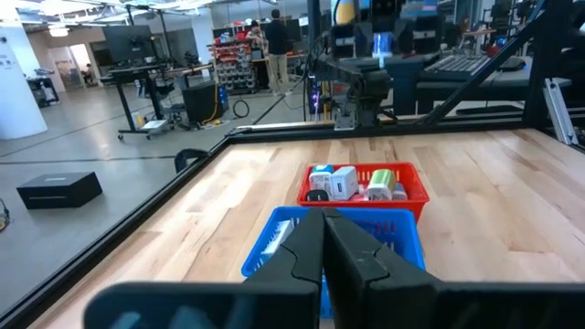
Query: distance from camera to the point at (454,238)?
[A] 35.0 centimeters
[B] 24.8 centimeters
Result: A
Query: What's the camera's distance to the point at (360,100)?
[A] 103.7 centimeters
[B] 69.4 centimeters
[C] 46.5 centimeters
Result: B
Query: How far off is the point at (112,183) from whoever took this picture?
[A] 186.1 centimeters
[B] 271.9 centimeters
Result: B
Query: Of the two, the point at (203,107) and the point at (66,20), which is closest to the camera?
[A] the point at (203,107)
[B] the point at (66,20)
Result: A
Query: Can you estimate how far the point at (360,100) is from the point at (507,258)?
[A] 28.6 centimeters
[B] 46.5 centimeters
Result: B
